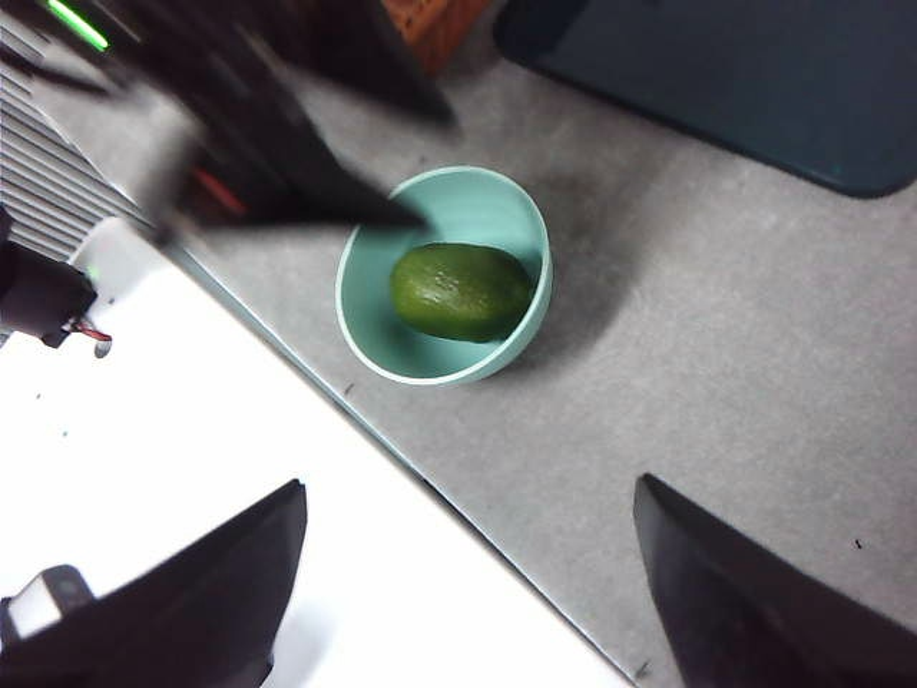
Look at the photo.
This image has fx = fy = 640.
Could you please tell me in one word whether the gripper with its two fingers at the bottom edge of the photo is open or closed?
Open
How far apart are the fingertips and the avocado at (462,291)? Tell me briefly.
21.4 cm, roughly.
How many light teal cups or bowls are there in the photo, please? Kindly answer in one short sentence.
There is one light teal cup or bowl.
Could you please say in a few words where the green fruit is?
Inside the light teal bowl
